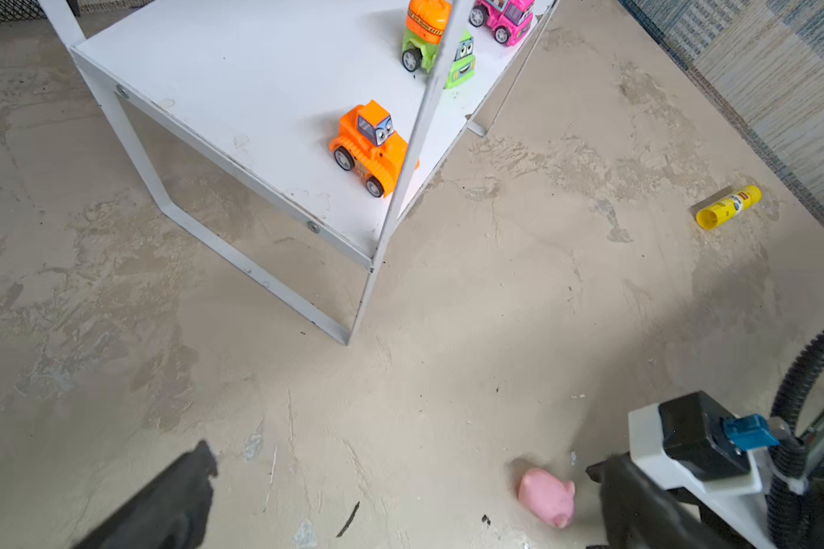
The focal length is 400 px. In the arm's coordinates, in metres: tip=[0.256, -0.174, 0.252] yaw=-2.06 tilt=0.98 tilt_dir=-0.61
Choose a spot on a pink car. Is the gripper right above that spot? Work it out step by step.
Pink car: pixel (504, 2)
Spot straight below the gripper: (344, 485)
Offset right in the image: about 0.078 m
Offset up in the image: about 0.272 m
Image right, in the arm's axes = (cos(yaw), sin(yaw)) = (cos(-2.06), sin(-2.06)) = (-0.470, -0.883)
Image up, in the arm's axes = (-sin(yaw), cos(yaw)) = (0.883, -0.470)
Move = offset right * image right + offset up * image up = 0.078 * (-0.470, -0.883) + 0.272 * (0.883, -0.470) = (0.204, -0.197) m
Goal = tip + move = (0.256, -0.174) + (0.204, -0.197) = (0.460, -0.371) m
Distance to move = sqrt(0.204^2 + (-0.197)^2) = 0.284 m
Lined up (within 0.02 m)? 0.284 >= 0.02, so no
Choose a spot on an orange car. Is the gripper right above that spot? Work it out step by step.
Orange car: pixel (371, 147)
Spot straight below the gripper: (344, 485)
Offset right in the image: about -0.008 m, ignoring height (the point only appears right of the landing spot because of the viewpoint)
Offset up in the image: about 0.140 m
Image right, in the arm's axes = (cos(yaw), sin(yaw)) = (cos(-2.06), sin(-2.06)) = (-0.470, -0.883)
Image up, in the arm's axes = (-sin(yaw), cos(yaw)) = (0.883, -0.470)
Move = offset right * image right + offset up * image up = -0.008 * (-0.470, -0.883) + 0.140 * (0.883, -0.470) = (0.127, -0.059) m
Goal = tip + move = (0.256, -0.174) + (0.127, -0.059) = (0.383, -0.233) m
Distance to move = sqrt(0.127^2 + (-0.059)^2) = 0.140 m
Lined up (within 0.02 m)? 0.140 >= 0.02, so no
